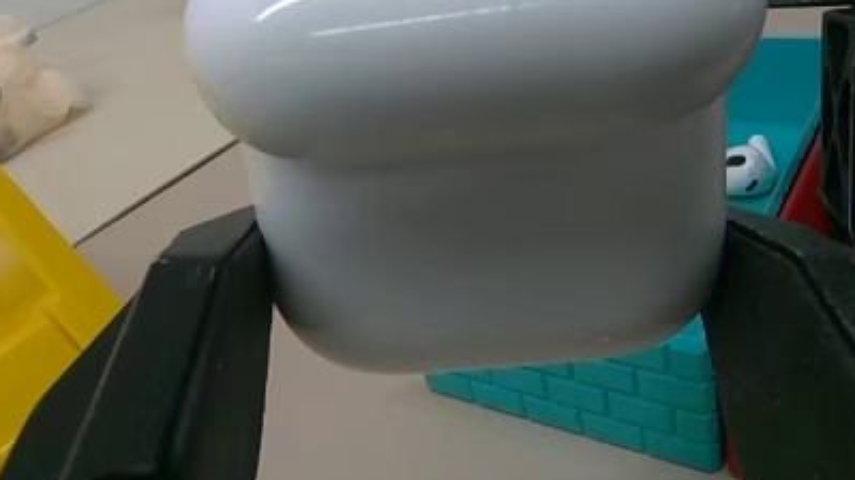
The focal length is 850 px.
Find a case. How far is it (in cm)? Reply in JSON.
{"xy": [489, 101], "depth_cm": 7.0}
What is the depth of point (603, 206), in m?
0.08
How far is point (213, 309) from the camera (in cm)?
7.5
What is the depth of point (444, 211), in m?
0.08
